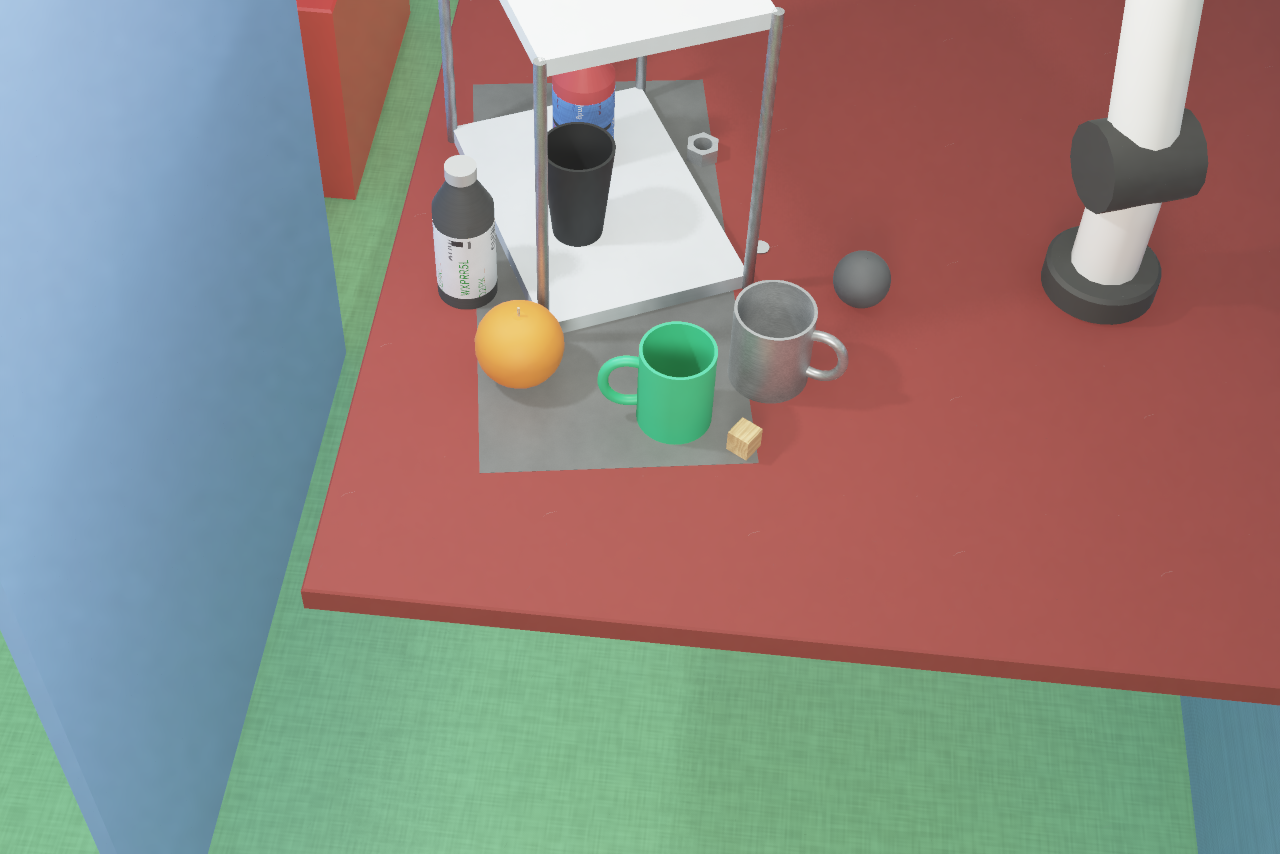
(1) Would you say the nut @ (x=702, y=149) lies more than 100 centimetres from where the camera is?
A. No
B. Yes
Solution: B
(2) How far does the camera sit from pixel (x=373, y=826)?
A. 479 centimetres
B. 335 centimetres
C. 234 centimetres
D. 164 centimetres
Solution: C
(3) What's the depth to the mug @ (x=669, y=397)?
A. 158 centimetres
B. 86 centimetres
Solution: A
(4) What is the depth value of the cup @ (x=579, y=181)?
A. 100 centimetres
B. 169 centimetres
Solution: B
